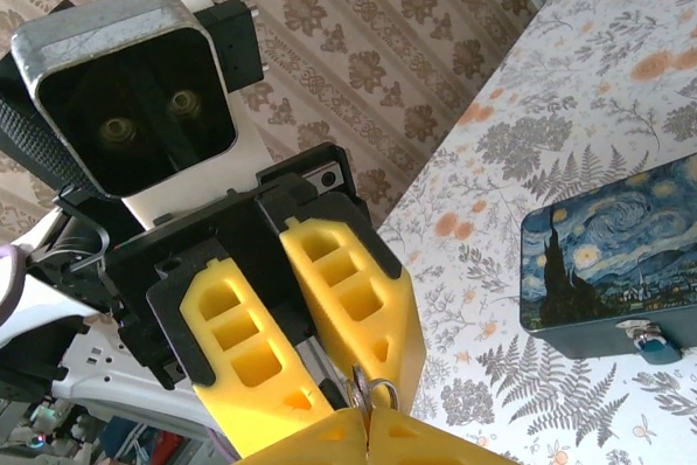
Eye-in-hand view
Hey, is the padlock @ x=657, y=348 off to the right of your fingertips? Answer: yep
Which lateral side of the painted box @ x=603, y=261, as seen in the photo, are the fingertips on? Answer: left
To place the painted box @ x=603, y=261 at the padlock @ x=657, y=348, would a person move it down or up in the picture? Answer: down
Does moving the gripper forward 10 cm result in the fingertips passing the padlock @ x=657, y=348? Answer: nope
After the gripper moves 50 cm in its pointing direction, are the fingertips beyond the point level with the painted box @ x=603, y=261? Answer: yep
